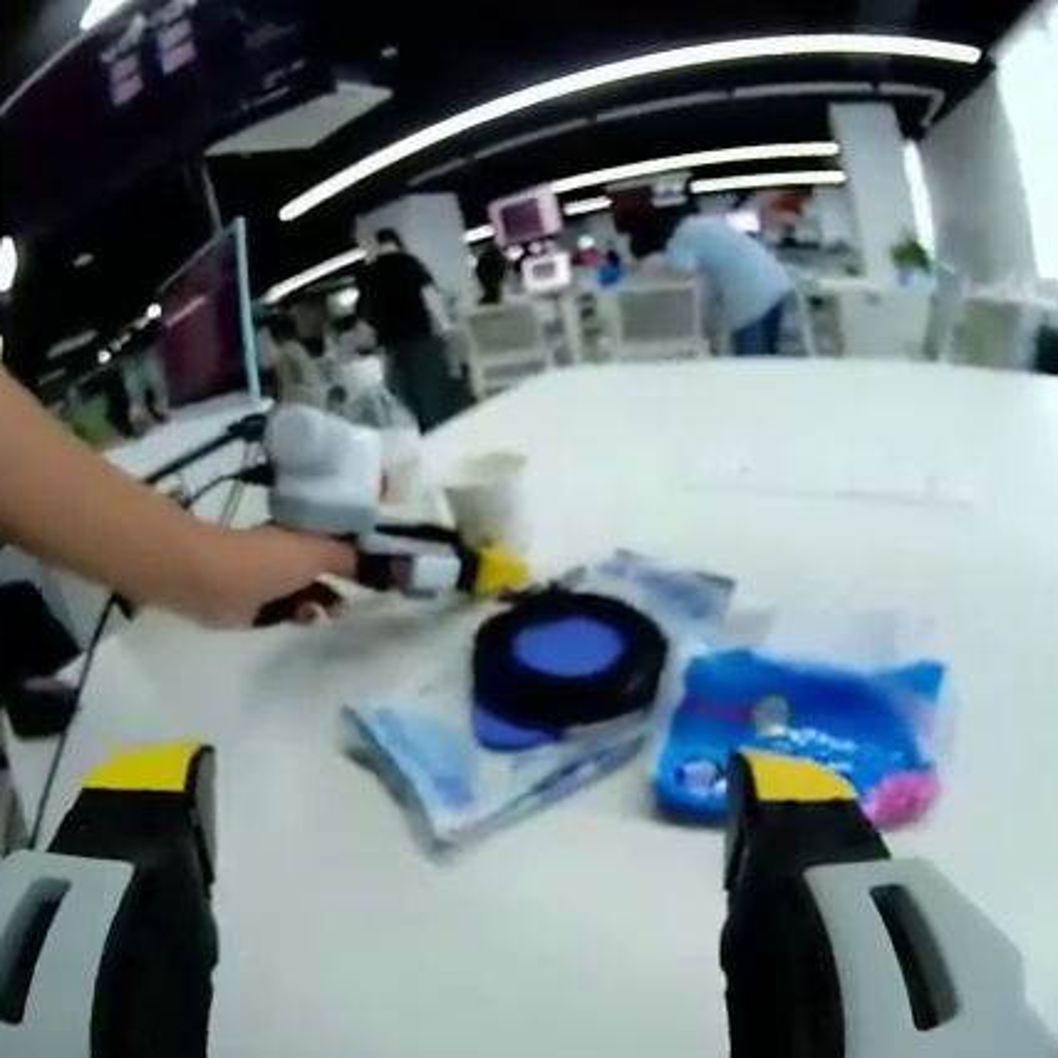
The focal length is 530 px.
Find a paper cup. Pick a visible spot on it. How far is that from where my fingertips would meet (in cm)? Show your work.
Where the fingertips would meet: pixel (507, 737), depth ≈ 12.8 cm
Paper cup: pixel (484, 491), depth ≈ 35.8 cm
Forward = object depth - fingertip depth = 35.8 - 12.8 = 23.0 cm
Right of the fingertips ≈ 0.3 cm
Down from the fingertips ≈ -7.7 cm
Distance = sqrt(forward^2 + right^2 + down^2) = sqrt(23.0^2 + 0.3^2 + (-7.7)^2) = 24.3 cm
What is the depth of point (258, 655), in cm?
37.7
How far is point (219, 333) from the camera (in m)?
0.60
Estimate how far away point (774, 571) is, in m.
0.31
